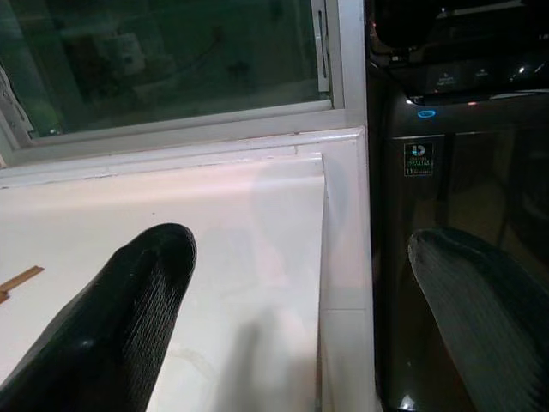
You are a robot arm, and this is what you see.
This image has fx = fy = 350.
**At what distance from the camera does point (278,236) appear?**
Roughly 33.3 centimeters from the viewpoint.

**Note to self: check how much farther point (68,249) is from the camera than point (446,297).**
I'd say 30.3 centimeters.

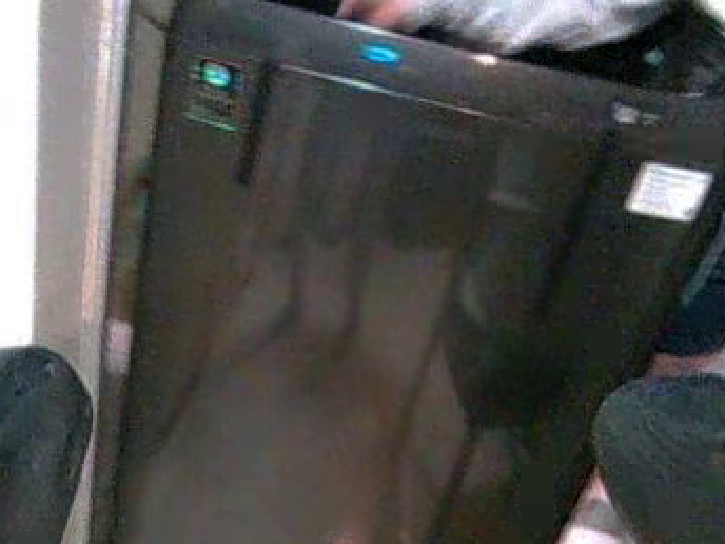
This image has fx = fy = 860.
**At what distance from the camera does point (329,458) appear?**
Roughly 86.9 centimeters from the viewpoint.

**Note to self: check how much farther point (167,502) is from the camera than point (393,104).**
I'd say 19.3 centimeters.

